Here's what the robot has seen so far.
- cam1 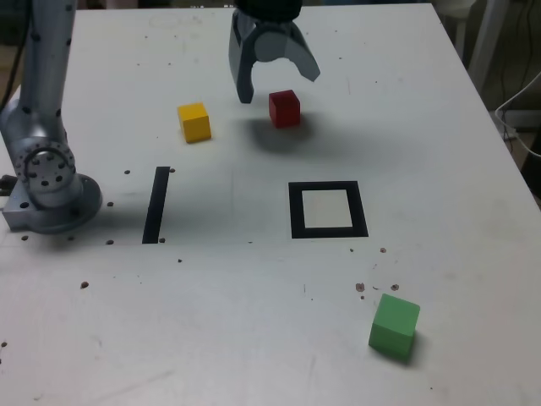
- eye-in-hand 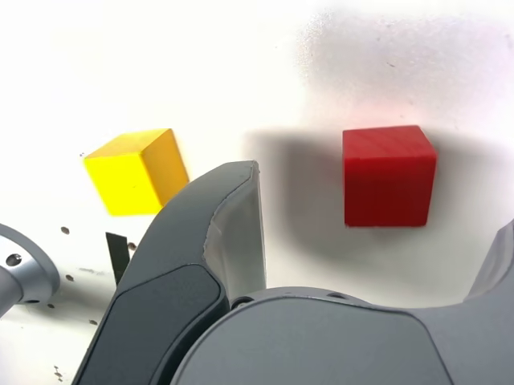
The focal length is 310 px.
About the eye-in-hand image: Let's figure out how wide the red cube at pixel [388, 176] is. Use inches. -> 1.6in
